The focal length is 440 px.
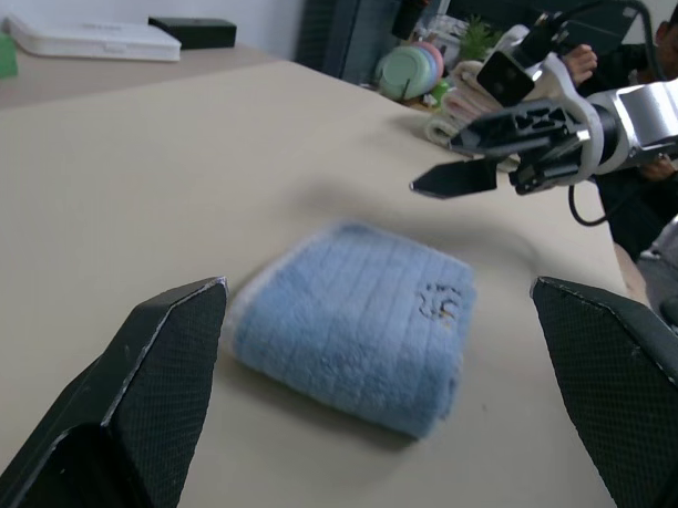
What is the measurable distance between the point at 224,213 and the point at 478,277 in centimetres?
21.0

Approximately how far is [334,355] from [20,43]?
22.96 inches

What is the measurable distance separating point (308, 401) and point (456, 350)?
3.12 inches

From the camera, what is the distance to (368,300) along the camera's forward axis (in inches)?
9.57

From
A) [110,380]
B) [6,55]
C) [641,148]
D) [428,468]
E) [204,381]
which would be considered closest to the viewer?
[110,380]

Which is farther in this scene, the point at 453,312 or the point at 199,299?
the point at 453,312

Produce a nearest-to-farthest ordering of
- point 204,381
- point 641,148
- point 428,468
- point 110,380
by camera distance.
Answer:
point 110,380, point 204,381, point 428,468, point 641,148

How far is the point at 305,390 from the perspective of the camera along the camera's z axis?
8.37 inches

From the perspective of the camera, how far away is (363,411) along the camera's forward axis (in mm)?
208

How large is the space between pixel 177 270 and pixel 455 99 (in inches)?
20.04

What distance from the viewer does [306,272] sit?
25.7cm

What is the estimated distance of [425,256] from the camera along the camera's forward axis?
0.302 m

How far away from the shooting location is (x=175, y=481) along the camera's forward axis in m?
0.072

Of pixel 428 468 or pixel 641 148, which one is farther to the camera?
pixel 641 148

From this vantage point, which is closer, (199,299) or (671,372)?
(671,372)

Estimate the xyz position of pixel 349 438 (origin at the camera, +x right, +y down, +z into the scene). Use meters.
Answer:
(0.005, 0.087, 0.205)

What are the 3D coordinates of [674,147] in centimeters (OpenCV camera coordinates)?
(25.7, -8.2, 33.1)

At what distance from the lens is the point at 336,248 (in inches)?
11.37

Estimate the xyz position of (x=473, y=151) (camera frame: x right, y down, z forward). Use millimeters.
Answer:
(91, -70, 296)

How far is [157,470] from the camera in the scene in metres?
0.066

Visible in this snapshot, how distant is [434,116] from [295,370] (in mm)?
539

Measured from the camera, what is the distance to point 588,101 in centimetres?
33.2

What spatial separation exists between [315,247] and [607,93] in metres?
0.251
